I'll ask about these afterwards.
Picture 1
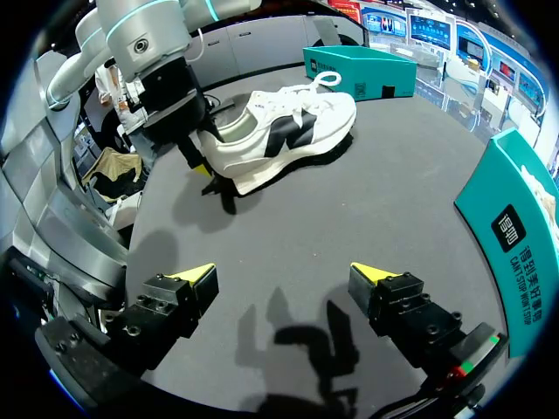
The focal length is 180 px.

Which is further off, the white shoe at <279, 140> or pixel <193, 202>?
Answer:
pixel <193, 202>
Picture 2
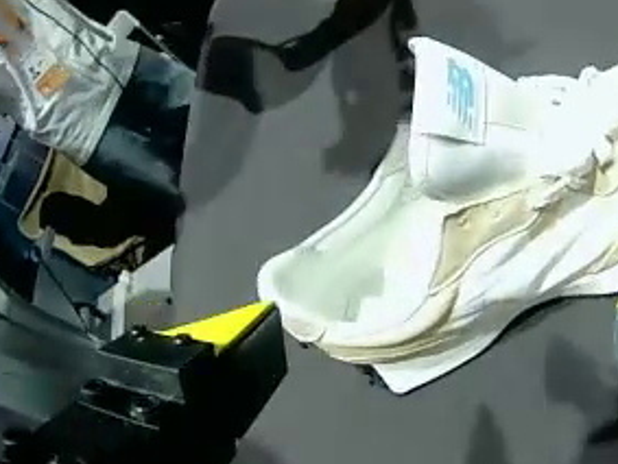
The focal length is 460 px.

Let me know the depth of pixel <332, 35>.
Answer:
52.7 cm
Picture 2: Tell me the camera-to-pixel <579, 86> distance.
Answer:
19.4 cm
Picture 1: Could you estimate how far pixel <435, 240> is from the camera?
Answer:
19.6 cm
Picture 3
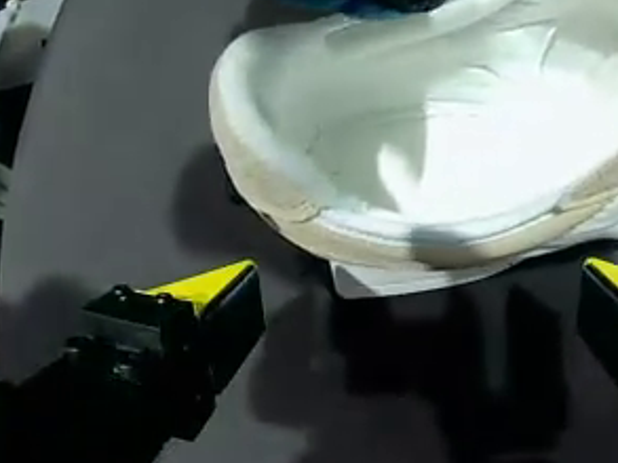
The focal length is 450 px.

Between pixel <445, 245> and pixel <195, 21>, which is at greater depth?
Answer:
pixel <195, 21>
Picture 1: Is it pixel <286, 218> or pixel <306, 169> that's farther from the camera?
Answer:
pixel <306, 169>
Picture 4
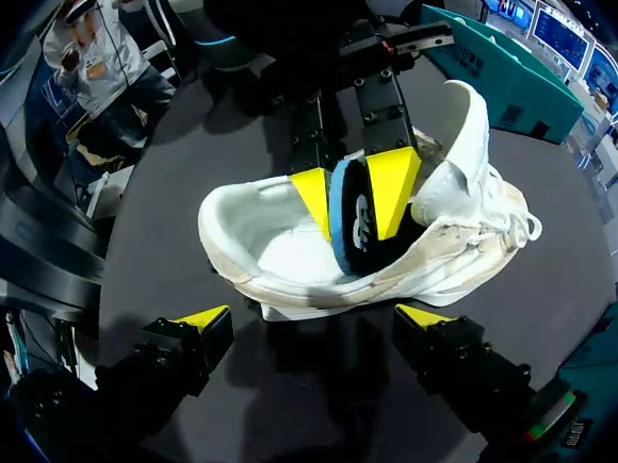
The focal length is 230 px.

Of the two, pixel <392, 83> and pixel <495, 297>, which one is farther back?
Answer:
pixel <495, 297>
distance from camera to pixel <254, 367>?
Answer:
16.9 cm
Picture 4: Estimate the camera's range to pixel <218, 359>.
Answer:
8.7 cm
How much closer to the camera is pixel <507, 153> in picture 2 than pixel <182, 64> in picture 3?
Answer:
7.8 cm
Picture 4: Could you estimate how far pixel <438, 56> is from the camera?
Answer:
33.5 cm
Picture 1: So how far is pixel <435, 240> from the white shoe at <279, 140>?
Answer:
27.6 cm
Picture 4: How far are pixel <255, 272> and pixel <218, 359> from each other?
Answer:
4.7 cm
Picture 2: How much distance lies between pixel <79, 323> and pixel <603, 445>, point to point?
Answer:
115.1 cm
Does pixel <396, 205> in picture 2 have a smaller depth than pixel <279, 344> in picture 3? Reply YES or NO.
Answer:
NO
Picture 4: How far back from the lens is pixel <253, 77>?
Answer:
35.5 cm
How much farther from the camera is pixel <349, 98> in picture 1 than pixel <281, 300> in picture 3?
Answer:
7.9 cm
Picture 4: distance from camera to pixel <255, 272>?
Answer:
10.7 cm
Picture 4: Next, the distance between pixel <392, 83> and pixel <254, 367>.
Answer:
22.7 cm
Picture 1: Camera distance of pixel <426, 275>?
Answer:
17.2 cm
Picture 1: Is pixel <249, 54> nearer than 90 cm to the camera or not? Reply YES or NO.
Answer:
NO
